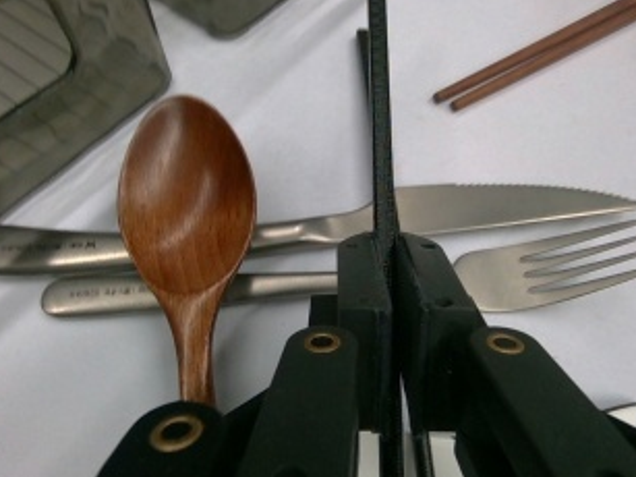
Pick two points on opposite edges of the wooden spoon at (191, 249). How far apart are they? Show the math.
Actual size ≈ 3.6 cm
Edge pixels: (127, 249), (247, 249)
Size in pixels = 247 - 127 = 120 px
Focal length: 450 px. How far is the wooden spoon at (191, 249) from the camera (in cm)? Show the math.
Depth = focal length * actual size / size in pixels = 450 * 3.6 / 120 = 13.5 cm
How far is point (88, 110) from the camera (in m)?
0.157
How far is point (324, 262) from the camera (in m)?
0.154
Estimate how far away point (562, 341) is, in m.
0.150
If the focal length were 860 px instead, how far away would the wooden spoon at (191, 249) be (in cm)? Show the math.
Depth = focal length * actual size / size in pixels = 860 * 3.6 / 120 = 25.8 cm
